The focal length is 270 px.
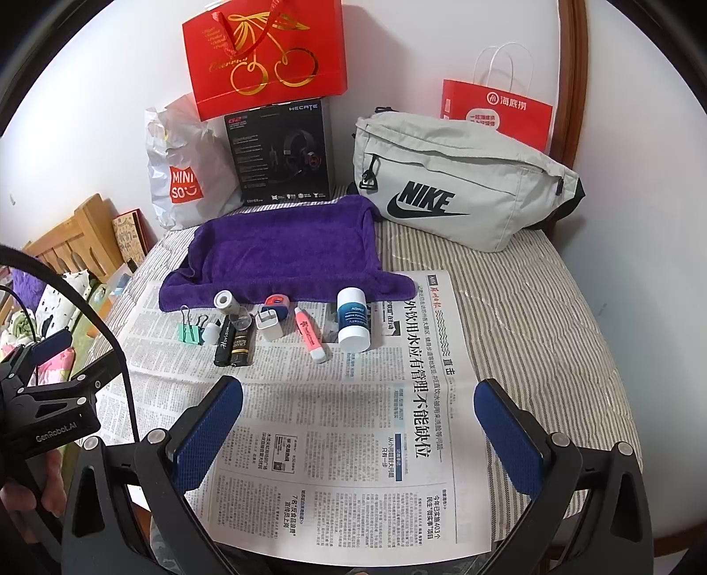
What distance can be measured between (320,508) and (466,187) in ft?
1.510

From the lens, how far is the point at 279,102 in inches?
15.97

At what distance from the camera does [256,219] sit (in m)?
0.489

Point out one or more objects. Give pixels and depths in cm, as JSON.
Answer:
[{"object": "bottle", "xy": [352, 319], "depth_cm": 30.4}]

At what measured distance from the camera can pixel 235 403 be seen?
0.324 feet

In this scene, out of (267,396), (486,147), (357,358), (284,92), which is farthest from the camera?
(284,92)

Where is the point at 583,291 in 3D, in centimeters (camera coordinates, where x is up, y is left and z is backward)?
(2.4, -54.6, -49.5)

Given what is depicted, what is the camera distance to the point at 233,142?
46.1 cm

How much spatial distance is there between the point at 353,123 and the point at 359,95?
0.227 ft

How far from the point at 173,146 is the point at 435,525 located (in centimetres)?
67.7

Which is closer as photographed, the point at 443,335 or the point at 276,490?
the point at 276,490

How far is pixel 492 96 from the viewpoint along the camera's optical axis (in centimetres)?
36.2

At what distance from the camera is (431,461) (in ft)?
0.729

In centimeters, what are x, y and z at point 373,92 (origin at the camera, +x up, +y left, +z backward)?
(44.8, -3.1, -45.7)

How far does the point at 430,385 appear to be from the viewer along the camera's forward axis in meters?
0.272

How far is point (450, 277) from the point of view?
1.286ft

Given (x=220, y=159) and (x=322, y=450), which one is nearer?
(x=322, y=450)

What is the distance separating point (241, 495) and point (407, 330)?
0.267m
